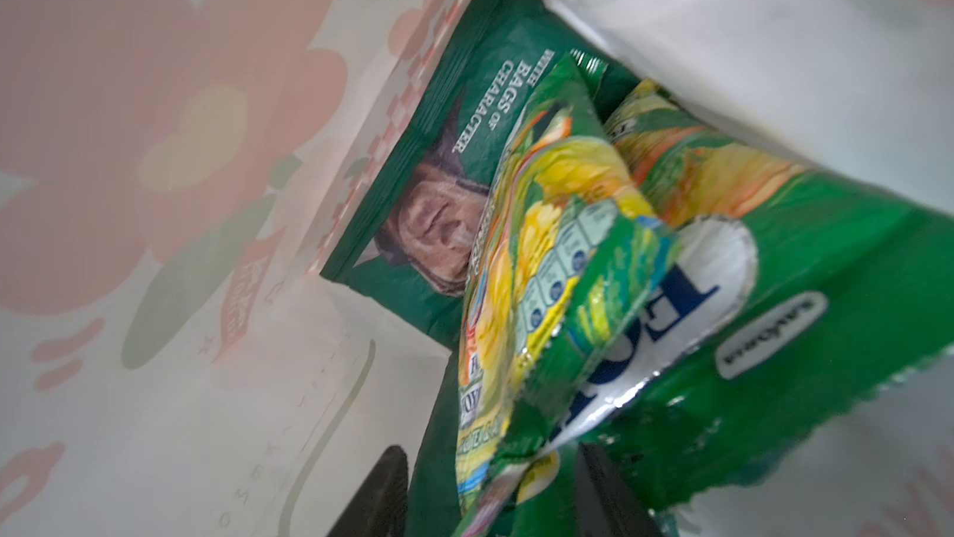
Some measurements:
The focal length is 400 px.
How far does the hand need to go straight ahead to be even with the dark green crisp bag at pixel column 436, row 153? 13.6 centimeters.
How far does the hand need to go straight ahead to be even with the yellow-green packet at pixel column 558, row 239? 1.6 centimeters.
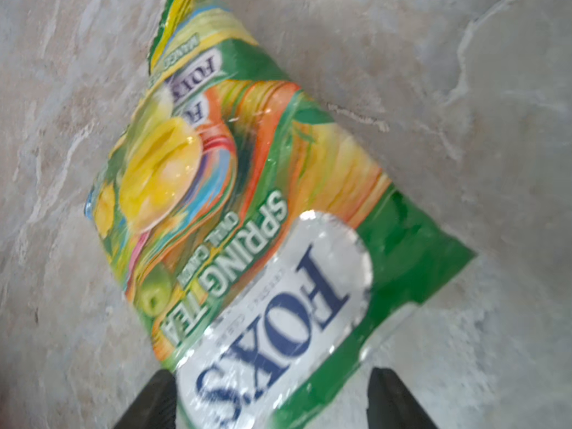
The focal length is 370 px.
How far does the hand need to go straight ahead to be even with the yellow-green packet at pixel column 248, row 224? 4.6 centimeters.
